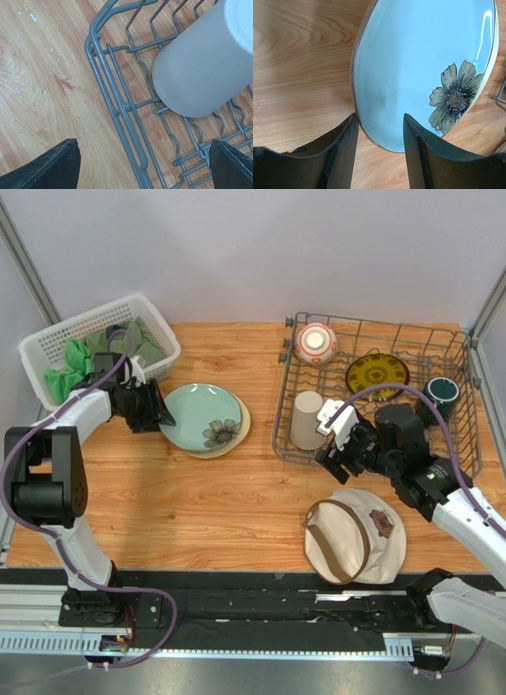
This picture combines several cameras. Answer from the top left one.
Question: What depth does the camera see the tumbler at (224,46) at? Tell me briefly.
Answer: 227 mm, roughly.

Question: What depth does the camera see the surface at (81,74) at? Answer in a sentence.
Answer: That's 330 mm.

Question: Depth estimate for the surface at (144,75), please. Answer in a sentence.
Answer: Its depth is about 345 mm.

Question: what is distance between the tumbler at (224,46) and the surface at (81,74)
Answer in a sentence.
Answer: It comes to 156 mm.

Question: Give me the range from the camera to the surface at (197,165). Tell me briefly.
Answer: 336 mm, roughly.

